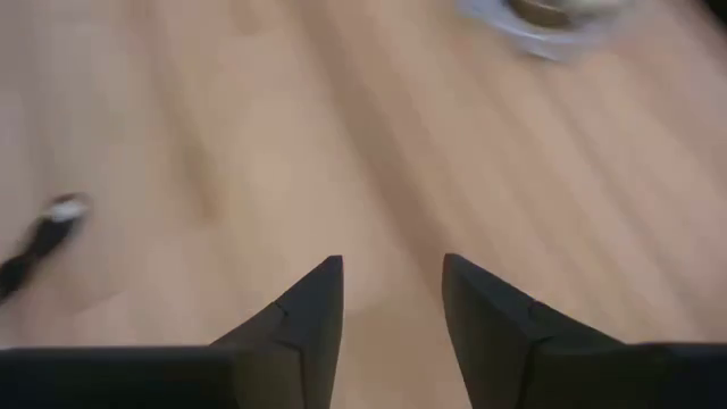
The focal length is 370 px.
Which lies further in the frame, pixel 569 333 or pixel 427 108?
pixel 427 108

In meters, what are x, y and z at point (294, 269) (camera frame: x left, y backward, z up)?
(0.046, -0.262, -0.045)

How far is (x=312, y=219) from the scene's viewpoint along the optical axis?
268mm

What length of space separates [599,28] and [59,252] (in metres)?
0.444

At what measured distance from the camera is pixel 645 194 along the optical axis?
0.795ft

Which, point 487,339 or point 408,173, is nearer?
point 487,339

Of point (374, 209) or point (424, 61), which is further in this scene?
point (424, 61)

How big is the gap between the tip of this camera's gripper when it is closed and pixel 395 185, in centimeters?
16.1

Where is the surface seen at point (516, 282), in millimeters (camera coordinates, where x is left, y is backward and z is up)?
(-102, -241, -49)

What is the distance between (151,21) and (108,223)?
186 mm

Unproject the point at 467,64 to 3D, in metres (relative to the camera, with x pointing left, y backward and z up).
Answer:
(-0.082, -0.280, 0.109)

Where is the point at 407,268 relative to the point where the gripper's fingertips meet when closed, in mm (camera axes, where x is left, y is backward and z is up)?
(-22, -142, -24)

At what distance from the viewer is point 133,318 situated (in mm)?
269

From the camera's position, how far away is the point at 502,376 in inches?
2.78

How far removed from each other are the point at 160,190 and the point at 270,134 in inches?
3.86

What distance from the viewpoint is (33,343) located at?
0.275 m

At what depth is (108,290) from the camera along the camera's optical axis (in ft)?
0.907

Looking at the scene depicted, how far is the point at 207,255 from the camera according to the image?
0.273 metres

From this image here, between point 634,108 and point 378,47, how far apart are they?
7.51 inches

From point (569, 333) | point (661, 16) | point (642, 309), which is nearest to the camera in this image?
point (569, 333)

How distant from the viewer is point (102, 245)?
28.6cm

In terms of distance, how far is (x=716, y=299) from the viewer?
22.3 centimetres

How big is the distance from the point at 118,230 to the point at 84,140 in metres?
0.090

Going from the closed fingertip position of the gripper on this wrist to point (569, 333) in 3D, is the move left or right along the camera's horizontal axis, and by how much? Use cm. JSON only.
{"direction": "right", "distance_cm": 2.5}

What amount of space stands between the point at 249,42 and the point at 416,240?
217mm

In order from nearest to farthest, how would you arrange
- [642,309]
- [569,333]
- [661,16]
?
[569,333], [642,309], [661,16]

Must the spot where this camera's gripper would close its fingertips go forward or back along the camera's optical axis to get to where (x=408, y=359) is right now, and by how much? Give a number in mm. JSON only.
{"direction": "forward", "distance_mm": 130}
